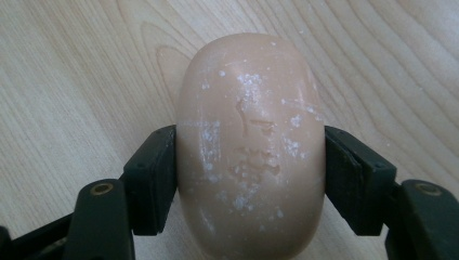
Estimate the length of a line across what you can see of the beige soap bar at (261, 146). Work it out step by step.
True span ≈ 4.8 cm
Edges: (176, 146), (324, 146)
Span in pixels = 324 − 176 = 148 px
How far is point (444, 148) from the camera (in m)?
0.11
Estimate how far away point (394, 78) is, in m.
0.12
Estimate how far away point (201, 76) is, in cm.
7.6
